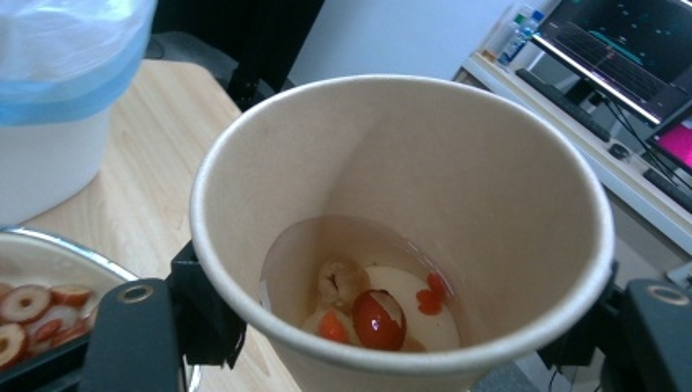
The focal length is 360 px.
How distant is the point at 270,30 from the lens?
150.3cm

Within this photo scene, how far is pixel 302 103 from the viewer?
9.8 cm

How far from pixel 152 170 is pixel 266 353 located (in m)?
0.24

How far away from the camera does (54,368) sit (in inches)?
2.41

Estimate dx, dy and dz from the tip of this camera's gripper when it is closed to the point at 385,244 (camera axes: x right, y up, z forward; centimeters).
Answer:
(0.9, -1.2, 3.8)

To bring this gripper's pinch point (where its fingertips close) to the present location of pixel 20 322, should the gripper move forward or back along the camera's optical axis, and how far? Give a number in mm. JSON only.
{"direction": "forward", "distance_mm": 46}

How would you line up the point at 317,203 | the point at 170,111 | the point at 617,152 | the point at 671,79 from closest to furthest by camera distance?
the point at 317,203, the point at 170,111, the point at 617,152, the point at 671,79

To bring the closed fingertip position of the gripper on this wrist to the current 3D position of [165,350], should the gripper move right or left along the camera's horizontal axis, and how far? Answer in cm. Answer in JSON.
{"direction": "left", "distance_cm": 3.6}

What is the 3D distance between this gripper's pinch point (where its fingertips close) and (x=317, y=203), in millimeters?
28

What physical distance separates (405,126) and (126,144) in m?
0.41

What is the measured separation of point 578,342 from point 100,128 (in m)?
0.37

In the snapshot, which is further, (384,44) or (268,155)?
(384,44)

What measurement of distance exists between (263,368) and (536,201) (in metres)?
0.29

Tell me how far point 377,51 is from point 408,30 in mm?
166

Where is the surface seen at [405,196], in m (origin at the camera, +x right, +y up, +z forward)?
(0.024, 0.000, 0.137)

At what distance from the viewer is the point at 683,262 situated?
1.04 meters

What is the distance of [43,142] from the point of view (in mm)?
257

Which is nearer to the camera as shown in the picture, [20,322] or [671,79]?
[20,322]

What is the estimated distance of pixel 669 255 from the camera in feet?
3.47

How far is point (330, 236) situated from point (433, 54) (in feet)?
4.68

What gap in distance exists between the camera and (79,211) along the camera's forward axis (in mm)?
331

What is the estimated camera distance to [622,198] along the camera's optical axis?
3.533 ft

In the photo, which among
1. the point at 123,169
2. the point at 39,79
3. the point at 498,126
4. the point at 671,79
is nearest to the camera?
the point at 498,126

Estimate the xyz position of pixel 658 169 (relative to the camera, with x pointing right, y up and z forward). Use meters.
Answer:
(1.258, 0.111, 1.407)

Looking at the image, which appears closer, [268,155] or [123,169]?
[268,155]

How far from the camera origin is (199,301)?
2.82 inches

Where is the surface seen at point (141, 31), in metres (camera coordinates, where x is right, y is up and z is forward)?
(-0.132, 0.107, 0.228)
